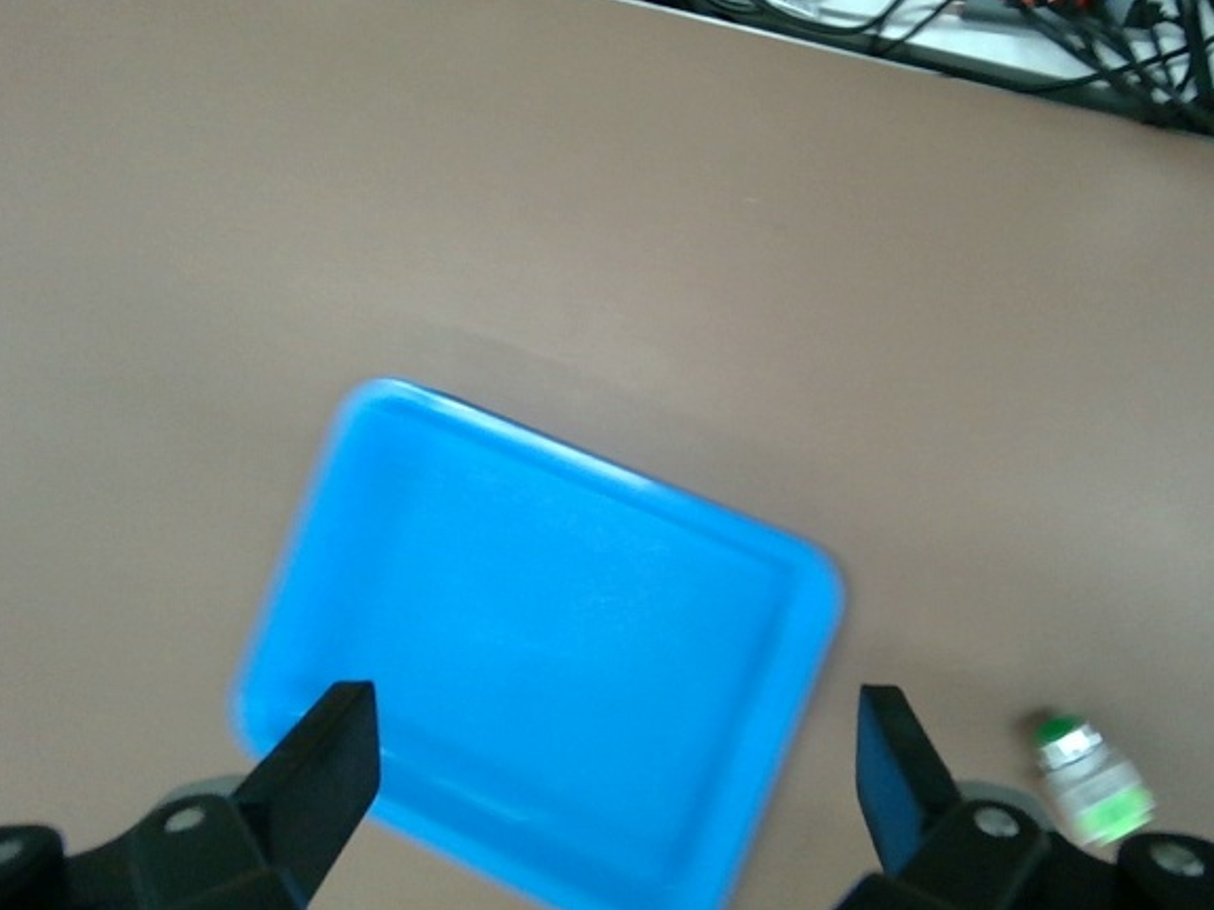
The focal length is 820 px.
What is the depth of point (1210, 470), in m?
0.477
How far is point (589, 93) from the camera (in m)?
0.538
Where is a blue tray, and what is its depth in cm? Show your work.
Location: (589, 645)
Endpoints: (283, 564), (779, 764)
Apparent size = sqrt((779 - 283)**2 + (764 - 564)**2) = 535 px
Real size ~ 33.9 cm
Distance = focal length * real size / apparent size = 820 * 33.9 / 535 = 52.0 cm
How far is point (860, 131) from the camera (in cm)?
51.3
